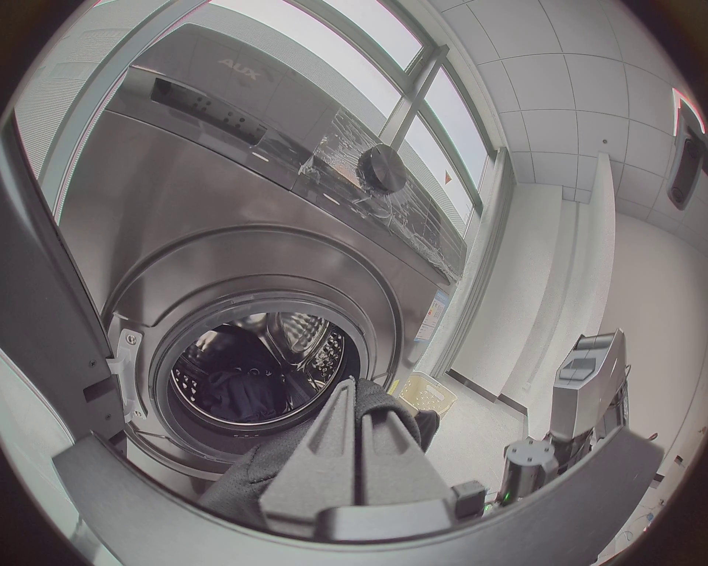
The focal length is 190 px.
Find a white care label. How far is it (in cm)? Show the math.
Pixel: (438, 305)
Edges: (421, 341), (444, 293)
Span in pixels = √((444 - 421)² + (341 - 293)²) = 53 px
Physical span ≈ 10.9 cm
Depth = focal length · physical span / span in pixels = 190 · 10.9 / 53 = 39.1 cm
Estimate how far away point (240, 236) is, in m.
0.156
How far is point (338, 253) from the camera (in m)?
0.217
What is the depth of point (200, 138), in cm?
10.6
